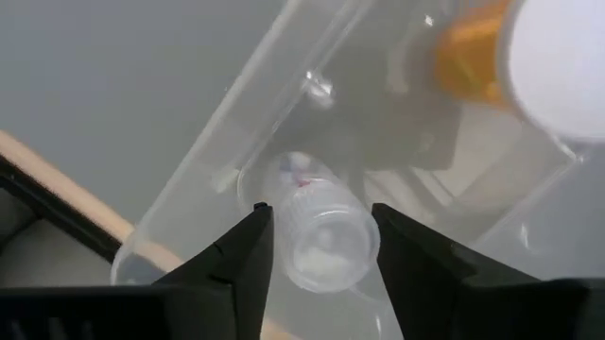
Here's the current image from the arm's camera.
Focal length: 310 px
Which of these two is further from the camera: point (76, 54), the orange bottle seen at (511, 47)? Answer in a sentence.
Comparing how far point (76, 54) and the orange bottle seen at (511, 47) are from the camera, the farther is point (76, 54).
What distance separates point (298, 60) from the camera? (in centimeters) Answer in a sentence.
From the viewpoint of this photo, point (298, 60) is 14.0 cm away.
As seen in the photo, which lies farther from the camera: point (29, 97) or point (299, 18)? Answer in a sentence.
In this photo, of point (29, 97) and point (299, 18), the more distant one is point (29, 97).
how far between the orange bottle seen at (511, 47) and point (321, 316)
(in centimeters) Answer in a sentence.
The Euclidean distance from the orange bottle seen at (511, 47) to point (321, 316) measures 17.5 cm.
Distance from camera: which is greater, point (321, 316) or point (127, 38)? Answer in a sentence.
Between point (321, 316) and point (127, 38), the object deeper in the scene is point (321, 316).
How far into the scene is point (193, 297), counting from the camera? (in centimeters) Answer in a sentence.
Seen from the camera, point (193, 297) lies at a depth of 4.4 cm.
